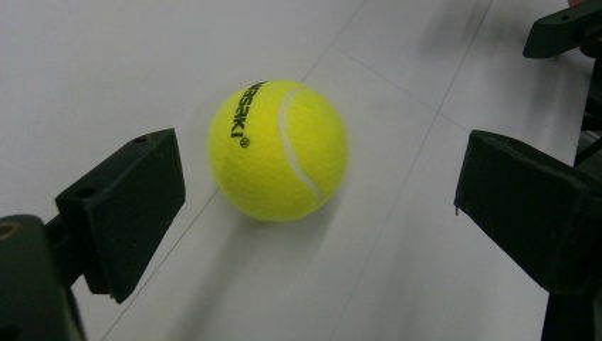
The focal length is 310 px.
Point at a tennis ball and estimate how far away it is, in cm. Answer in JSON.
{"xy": [278, 149], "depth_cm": 12.0}
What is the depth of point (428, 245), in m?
0.186
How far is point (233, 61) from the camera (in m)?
0.206
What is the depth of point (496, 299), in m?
0.183
